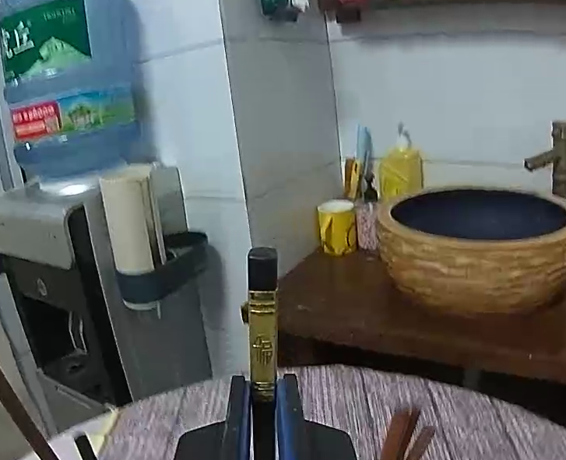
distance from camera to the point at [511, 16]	86.5 centimeters.
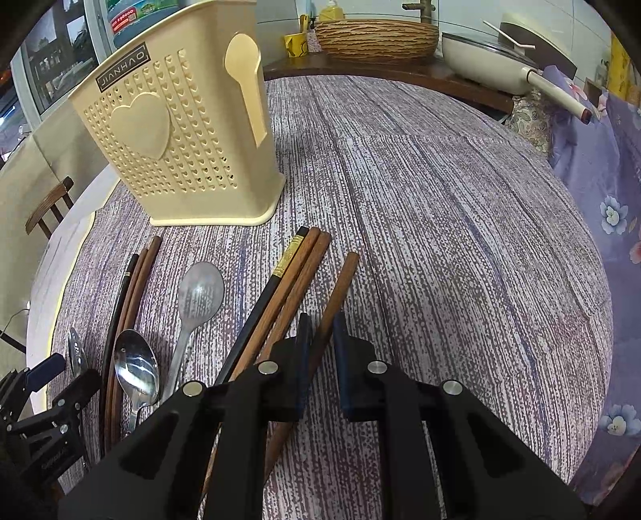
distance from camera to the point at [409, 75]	44.0 centimeters.
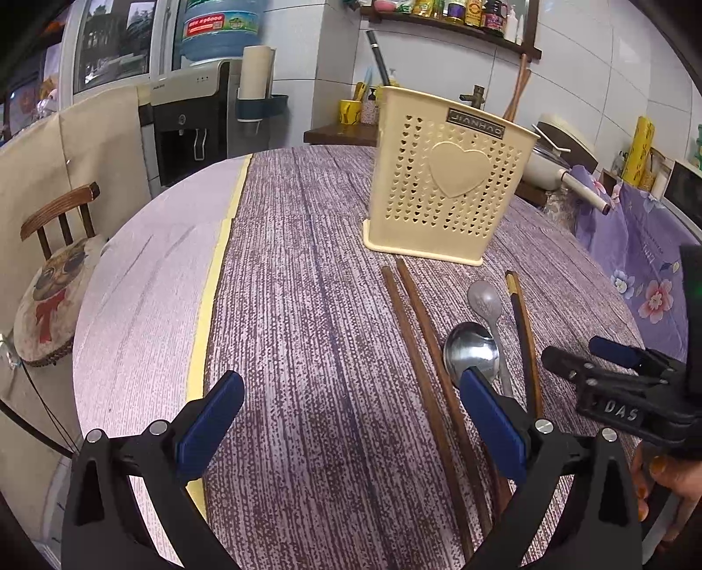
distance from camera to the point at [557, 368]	13.8 centimeters.
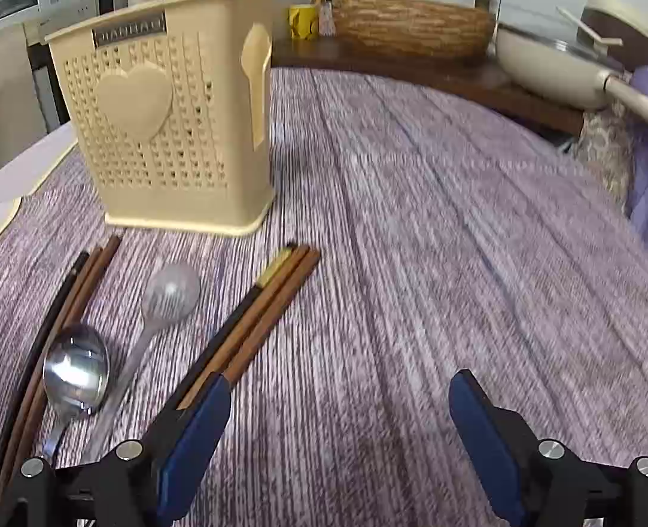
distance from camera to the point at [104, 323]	18.2 centimeters.
